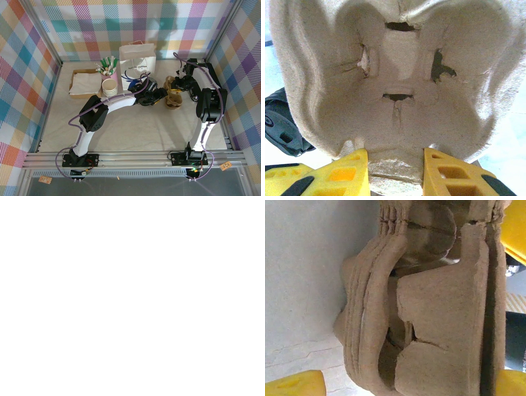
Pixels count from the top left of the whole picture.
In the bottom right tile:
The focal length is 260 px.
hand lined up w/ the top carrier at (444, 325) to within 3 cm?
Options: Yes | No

Yes

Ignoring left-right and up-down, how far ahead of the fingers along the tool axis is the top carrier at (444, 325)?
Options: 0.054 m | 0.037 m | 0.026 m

0.026 m

